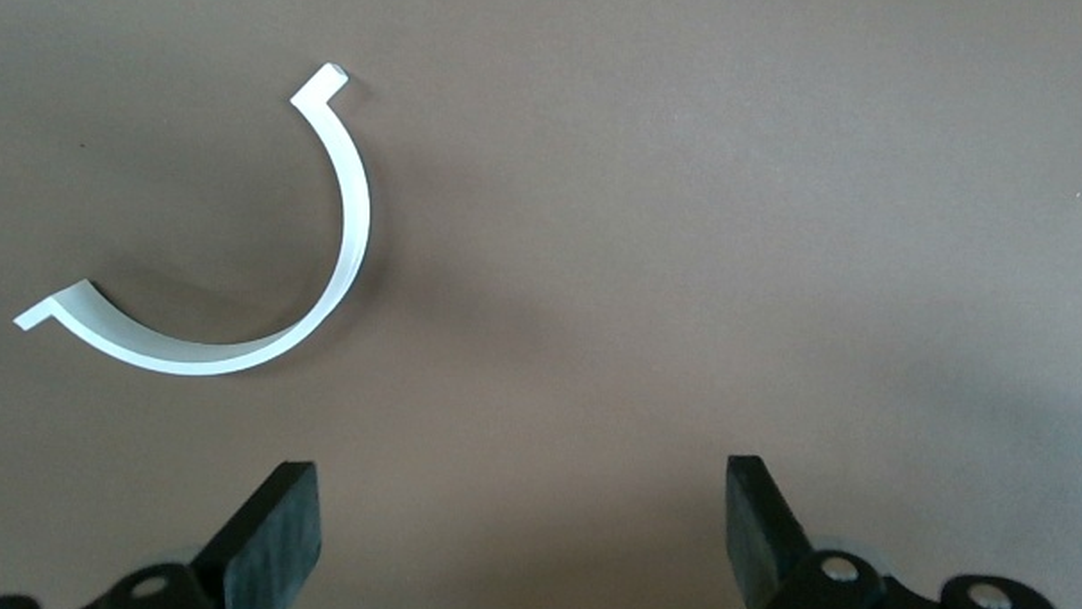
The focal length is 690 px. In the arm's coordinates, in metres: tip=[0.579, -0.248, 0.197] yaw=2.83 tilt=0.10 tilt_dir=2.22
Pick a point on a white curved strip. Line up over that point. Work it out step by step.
White curved strip: pixel (77, 304)
Where the gripper would land: (518, 276)
Error right in the image ~ -0.213 m
Error up in the image ~ -0.001 m
Image right, in the arm's axes = (cos(yaw), sin(yaw)) = (cos(2.83), sin(2.83)) = (-0.952, 0.307)
Image up, in the arm's axes = (-sin(yaw), cos(yaw)) = (-0.307, -0.952)
Move = error right * image right + error up * image up = -0.213 * (-0.952, 0.307) + (-0.001) * (-0.307, -0.952) = (0.203, -0.064) m
Target = tip + move = (0.579, -0.248) + (0.203, -0.064) = (0.782, -0.312) m
Distance to move = sqrt(0.203**2 + (-0.064)**2) = 0.213 m
Already lined up (within 0.02 m)? 0.213 >= 0.02, so no
